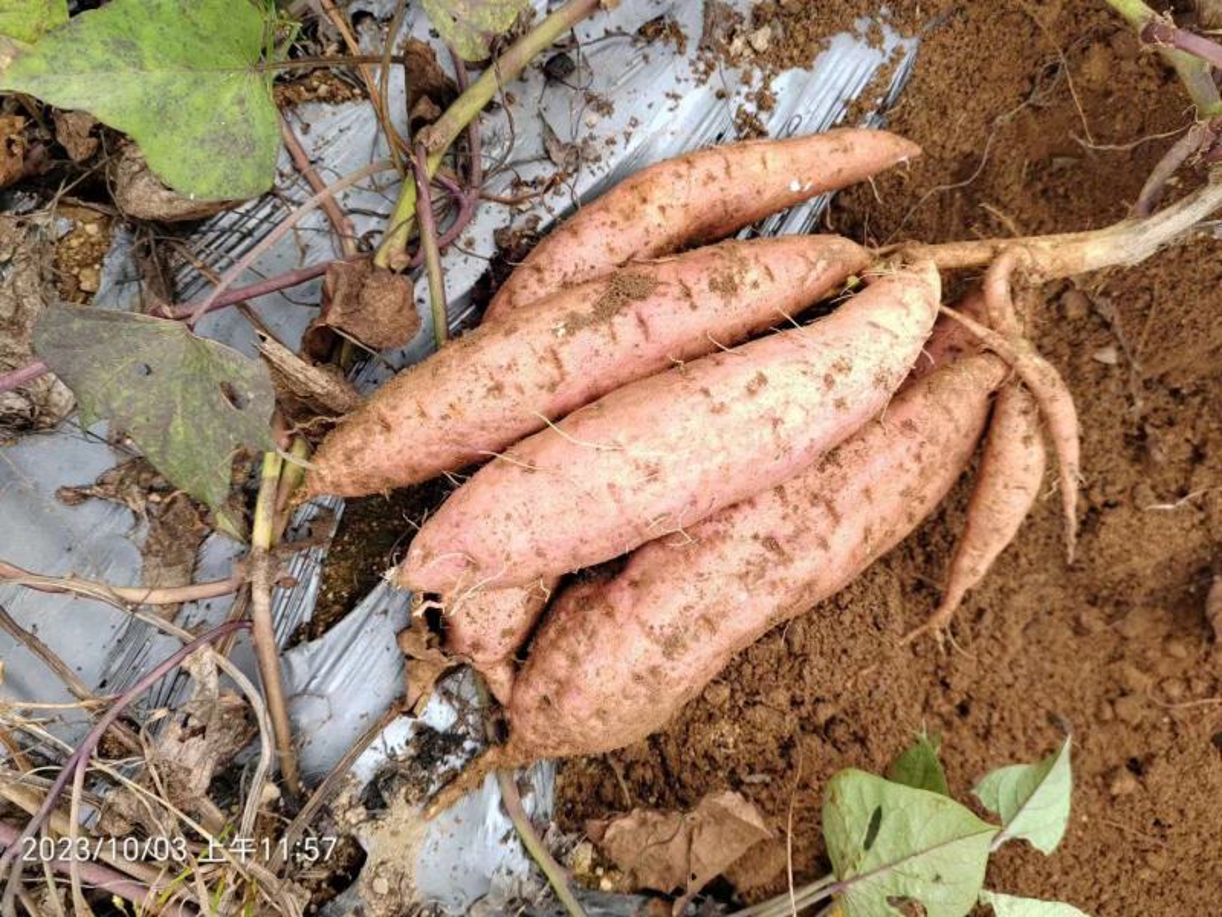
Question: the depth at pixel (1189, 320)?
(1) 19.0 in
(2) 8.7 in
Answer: (1) 19.0 in

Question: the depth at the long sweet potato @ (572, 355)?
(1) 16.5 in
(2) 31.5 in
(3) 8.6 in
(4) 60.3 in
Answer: (1) 16.5 in

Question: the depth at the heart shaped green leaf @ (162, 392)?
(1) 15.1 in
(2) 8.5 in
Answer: (1) 15.1 in

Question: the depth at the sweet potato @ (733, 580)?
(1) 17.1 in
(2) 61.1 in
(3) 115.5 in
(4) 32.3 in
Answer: (1) 17.1 in

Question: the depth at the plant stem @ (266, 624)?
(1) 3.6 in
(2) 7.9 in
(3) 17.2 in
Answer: (3) 17.2 in

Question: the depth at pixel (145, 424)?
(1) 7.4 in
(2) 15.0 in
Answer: (2) 15.0 in

